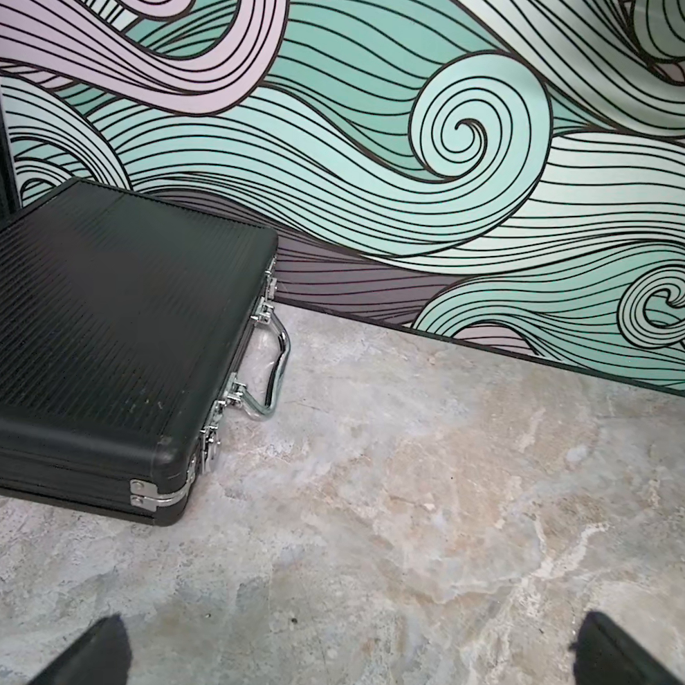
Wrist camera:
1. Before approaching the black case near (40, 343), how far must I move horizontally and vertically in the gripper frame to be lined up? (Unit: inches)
You'd move 7.6 in left and 1.3 in down.
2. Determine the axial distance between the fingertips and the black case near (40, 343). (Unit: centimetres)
The black case near (40, 343): 20.4 cm.
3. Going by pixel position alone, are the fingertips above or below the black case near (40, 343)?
In the picture, the fingertips are below the black case near (40, 343).
